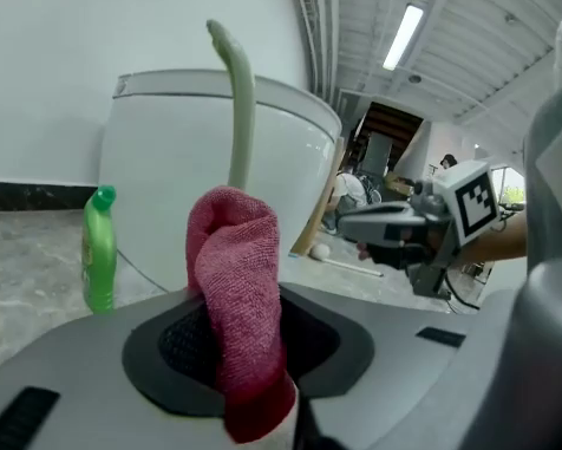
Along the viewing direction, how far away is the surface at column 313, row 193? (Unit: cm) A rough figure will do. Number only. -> 35
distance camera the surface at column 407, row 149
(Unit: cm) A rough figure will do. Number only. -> 333
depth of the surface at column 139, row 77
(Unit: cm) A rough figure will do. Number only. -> 26
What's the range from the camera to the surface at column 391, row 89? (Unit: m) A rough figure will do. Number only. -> 2.53
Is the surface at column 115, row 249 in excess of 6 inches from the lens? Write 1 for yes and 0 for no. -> 1
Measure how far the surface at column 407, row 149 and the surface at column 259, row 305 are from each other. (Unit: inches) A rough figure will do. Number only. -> 179
